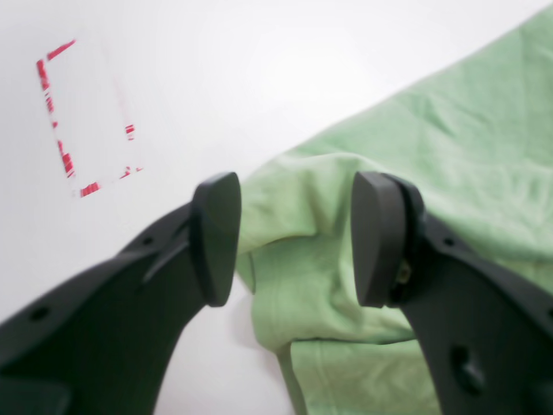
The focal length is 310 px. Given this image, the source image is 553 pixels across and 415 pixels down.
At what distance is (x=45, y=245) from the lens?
326 millimetres

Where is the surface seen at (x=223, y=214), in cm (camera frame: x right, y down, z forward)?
(-1.7, 0.2, 10.5)

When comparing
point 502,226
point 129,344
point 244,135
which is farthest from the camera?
point 244,135

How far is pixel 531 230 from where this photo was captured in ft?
0.546

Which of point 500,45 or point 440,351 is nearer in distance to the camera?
point 440,351

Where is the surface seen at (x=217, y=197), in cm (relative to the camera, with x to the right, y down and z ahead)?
(-1.8, -0.3, 10.0)

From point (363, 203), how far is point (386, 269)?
2.4cm

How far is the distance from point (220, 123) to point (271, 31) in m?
0.084

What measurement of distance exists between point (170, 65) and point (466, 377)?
12.14 inches

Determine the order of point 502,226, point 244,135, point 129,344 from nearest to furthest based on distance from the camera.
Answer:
point 129,344 < point 502,226 < point 244,135

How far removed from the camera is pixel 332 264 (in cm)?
20.7

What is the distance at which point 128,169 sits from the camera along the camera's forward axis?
0.296 m

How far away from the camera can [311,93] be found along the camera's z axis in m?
0.236

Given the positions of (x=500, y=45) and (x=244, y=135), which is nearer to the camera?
(x=500, y=45)

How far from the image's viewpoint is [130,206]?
0.290m

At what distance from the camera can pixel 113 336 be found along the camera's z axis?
66mm

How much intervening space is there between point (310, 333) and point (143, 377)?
139mm

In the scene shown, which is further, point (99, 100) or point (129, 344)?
point (99, 100)

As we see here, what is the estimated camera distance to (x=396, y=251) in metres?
0.082

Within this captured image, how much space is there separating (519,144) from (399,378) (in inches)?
6.40

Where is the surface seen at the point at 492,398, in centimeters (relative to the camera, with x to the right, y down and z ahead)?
(4.4, 3.9, 5.9)

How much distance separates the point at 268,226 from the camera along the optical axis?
0.209 metres

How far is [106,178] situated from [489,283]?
31.9cm
